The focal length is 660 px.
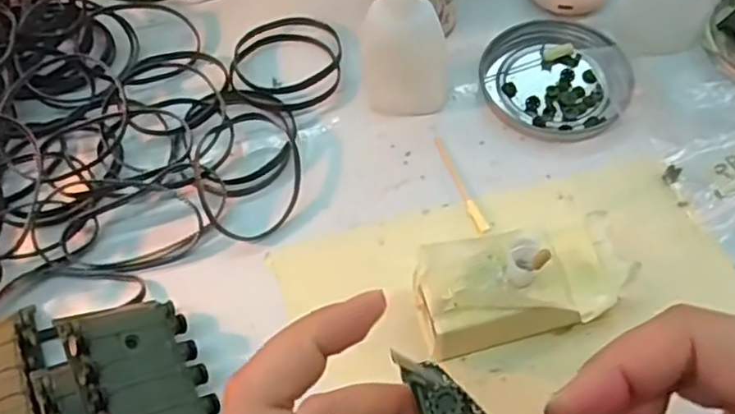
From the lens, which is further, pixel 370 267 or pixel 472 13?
pixel 472 13

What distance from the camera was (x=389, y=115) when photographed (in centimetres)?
34.4

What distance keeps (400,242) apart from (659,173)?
127 mm

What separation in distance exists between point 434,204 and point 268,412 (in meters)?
0.165

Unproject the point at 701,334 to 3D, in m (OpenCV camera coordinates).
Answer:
(0.085, 0.032, 0.165)

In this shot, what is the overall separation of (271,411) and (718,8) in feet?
1.110

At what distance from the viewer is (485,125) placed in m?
0.337

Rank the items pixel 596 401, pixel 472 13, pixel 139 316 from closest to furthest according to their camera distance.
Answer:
pixel 596 401 < pixel 139 316 < pixel 472 13

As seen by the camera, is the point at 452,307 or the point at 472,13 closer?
the point at 452,307

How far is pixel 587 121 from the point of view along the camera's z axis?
0.333m

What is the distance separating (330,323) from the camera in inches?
7.10

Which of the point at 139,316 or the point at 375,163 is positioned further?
the point at 375,163

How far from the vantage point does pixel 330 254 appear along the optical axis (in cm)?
30.7

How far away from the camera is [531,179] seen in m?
0.319

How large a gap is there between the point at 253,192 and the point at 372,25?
10.0 centimetres

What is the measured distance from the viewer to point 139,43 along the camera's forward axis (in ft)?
1.256

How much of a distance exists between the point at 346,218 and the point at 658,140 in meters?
0.155

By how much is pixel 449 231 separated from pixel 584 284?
0.073 m

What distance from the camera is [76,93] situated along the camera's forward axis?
373mm

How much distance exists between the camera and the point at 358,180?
327mm

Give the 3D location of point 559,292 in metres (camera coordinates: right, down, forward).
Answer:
(0.075, 0.033, 0.254)

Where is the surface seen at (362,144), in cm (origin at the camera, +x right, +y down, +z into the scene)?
(-0.2, -3.2, 33.7)

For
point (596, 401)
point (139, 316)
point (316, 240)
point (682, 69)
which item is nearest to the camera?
point (596, 401)
